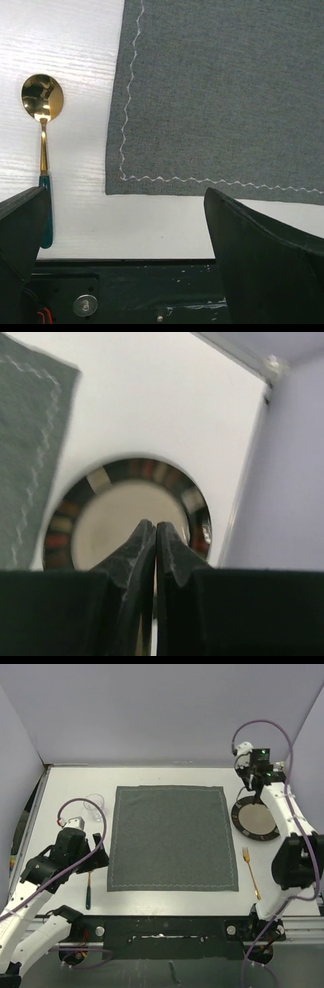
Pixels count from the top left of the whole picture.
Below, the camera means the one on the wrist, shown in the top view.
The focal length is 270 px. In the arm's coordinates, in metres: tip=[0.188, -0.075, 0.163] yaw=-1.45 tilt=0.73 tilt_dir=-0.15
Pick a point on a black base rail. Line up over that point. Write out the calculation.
Black base rail: at (117, 289)
Where the gripper would land: (99, 150)
Error right in the image: about 0.020 m
Error up in the image: about -0.178 m
Image right, in the arm's axes = (cos(yaw), sin(yaw)) = (cos(-1.45), sin(-1.45)) = (0.121, -0.993)
Image up, in the arm's axes = (-sin(yaw), cos(yaw)) = (0.993, 0.121)
Move = error right * image right + error up * image up = 0.020 * (0.121, -0.993) + (-0.178) * (0.993, 0.121) = (-0.174, -0.041) m
New position = tip + move = (0.188, -0.075) + (-0.174, -0.041) = (0.014, -0.116) m
Length of the move = sqrt((-0.174)^2 + (-0.041)^2) = 0.179 m
Lined up before the move (within 0.02 m)? 0.179 >= 0.02, so no
